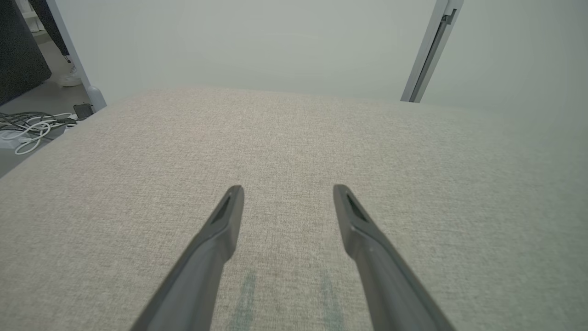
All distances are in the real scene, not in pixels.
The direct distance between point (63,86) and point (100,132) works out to 59.2 inches.
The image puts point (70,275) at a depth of 5.5 inches.
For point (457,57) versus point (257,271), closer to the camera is point (257,271).
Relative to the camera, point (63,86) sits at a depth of 49.0 inches.
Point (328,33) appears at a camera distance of 20.9 inches.
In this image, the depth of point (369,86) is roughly 24.4 inches.
